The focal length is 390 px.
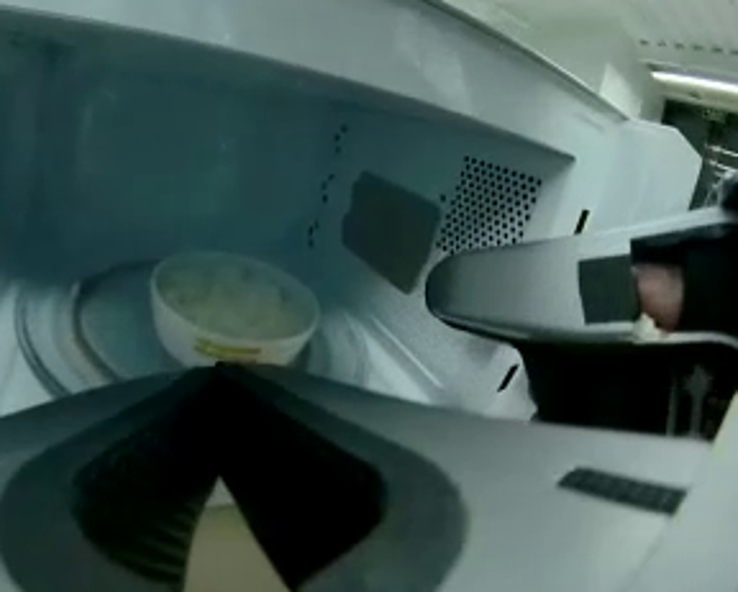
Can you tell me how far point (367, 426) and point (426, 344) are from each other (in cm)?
23.2

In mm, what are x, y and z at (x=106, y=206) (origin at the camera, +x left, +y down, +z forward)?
(251, -77, 311)

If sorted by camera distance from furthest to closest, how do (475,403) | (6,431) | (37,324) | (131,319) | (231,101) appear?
(231,101) → (475,403) → (131,319) → (37,324) → (6,431)

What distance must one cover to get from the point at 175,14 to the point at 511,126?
14.3 centimetres

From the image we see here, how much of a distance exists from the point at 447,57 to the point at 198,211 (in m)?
0.325

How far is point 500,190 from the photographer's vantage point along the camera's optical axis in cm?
25.3

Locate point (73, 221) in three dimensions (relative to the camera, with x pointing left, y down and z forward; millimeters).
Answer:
(276, -58, 292)

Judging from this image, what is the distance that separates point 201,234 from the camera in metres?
0.387

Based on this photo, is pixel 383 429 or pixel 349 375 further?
pixel 349 375

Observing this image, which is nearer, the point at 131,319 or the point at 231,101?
the point at 131,319

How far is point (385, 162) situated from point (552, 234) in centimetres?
16.1

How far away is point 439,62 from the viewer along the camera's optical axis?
0.125 metres

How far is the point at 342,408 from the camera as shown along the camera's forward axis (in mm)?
85

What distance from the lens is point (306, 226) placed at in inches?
17.56

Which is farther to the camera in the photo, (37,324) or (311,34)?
(37,324)

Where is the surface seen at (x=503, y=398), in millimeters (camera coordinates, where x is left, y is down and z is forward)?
(-98, 75, 304)

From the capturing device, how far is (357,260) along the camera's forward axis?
0.374 metres

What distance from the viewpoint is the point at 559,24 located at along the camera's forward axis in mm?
4206

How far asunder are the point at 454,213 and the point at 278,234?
0.232 meters

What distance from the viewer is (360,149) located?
36.8 centimetres

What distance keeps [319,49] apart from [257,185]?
32.4 centimetres

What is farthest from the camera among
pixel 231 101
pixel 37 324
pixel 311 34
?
pixel 231 101

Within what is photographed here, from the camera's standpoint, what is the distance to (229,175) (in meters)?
0.375
